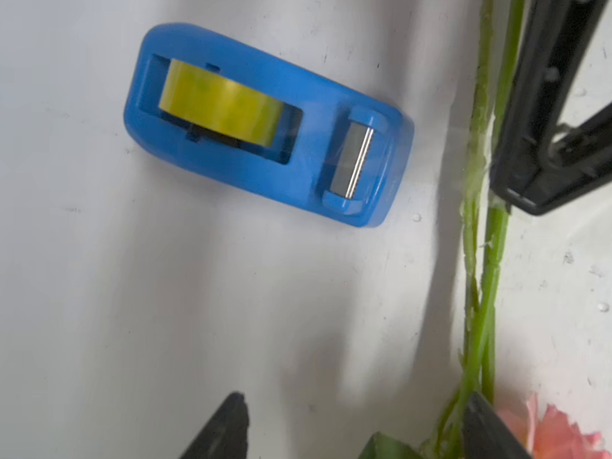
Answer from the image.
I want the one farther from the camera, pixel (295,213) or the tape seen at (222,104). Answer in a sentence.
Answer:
In this photo, of pixel (295,213) and the tape seen at (222,104), the more distant one is pixel (295,213).
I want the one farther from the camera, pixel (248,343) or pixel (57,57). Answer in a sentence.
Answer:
In this photo, of pixel (248,343) and pixel (57,57), the more distant one is pixel (57,57).
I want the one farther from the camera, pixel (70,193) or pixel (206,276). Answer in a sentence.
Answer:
In this photo, of pixel (70,193) and pixel (206,276), the more distant one is pixel (70,193).
